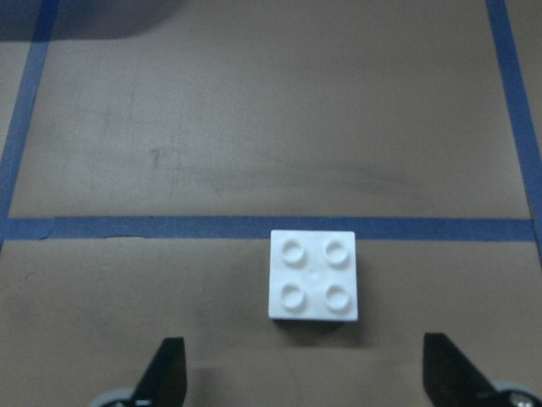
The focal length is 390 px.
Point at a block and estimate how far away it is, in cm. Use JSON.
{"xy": [313, 286], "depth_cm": 14.4}
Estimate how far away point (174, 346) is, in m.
0.137
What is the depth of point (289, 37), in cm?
20.3
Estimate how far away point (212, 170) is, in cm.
18.1
